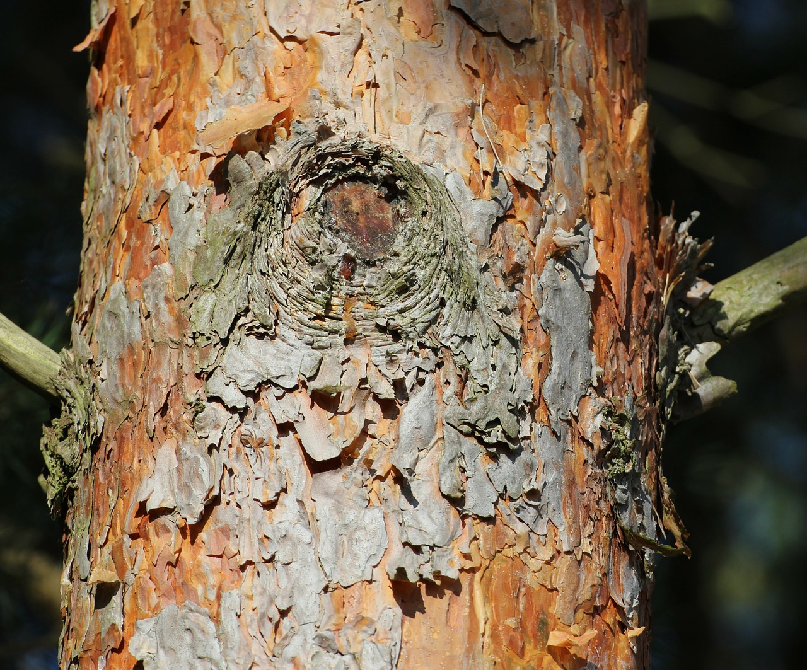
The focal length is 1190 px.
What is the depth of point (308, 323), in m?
0.515
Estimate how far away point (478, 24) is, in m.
0.565
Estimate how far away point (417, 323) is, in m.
0.515
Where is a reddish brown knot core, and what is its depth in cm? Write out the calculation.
Position in the image: (362, 217)
Edge pixels: (338, 183), (388, 251)
Size in the image = sqrt((388 - 338)^2 + (251 - 183)^2) = 84 px
Real size ≈ 3.7 cm
Distance = focal length * real size / size in the image = 1190 * 3.7 / 84 = 52.4 cm
